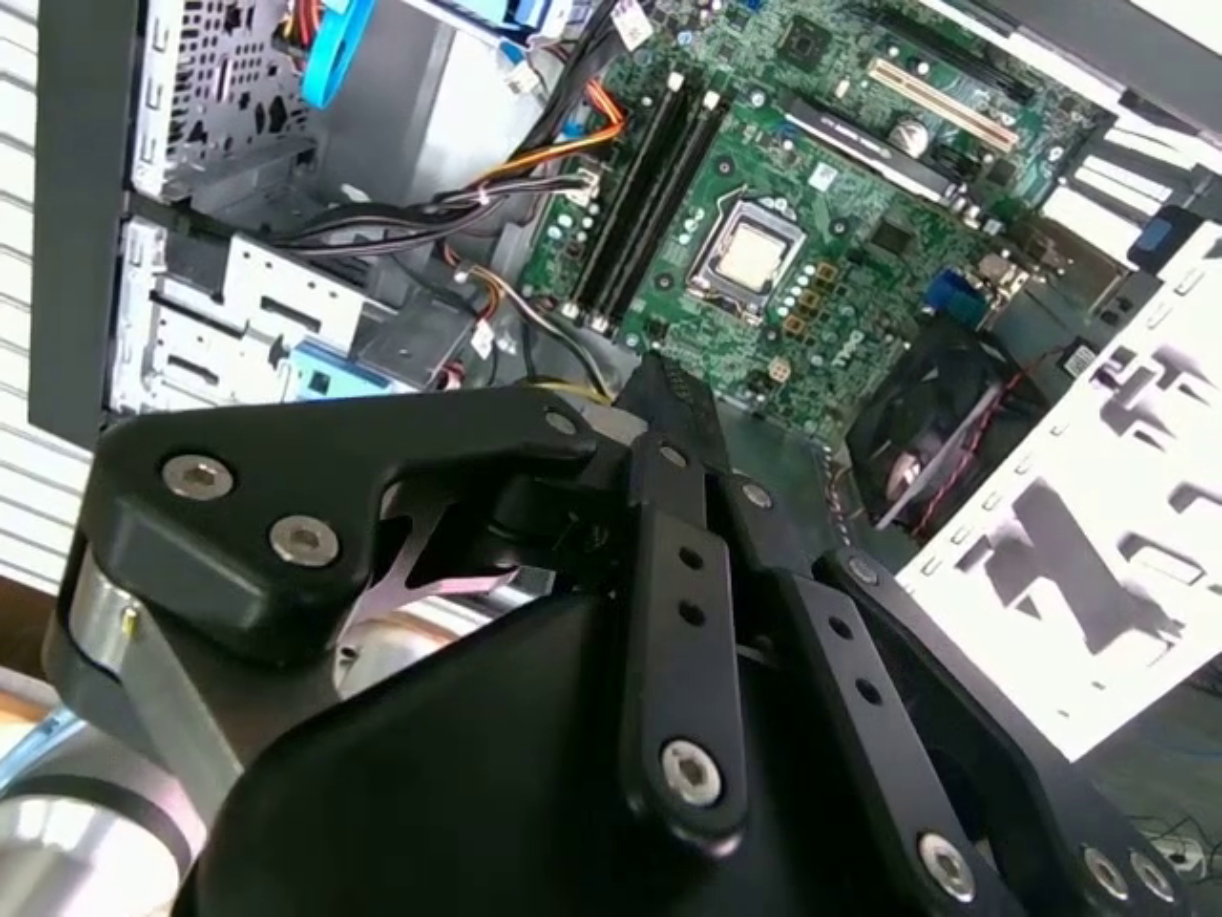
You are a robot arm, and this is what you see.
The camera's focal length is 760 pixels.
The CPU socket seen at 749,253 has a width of 0.05 m.
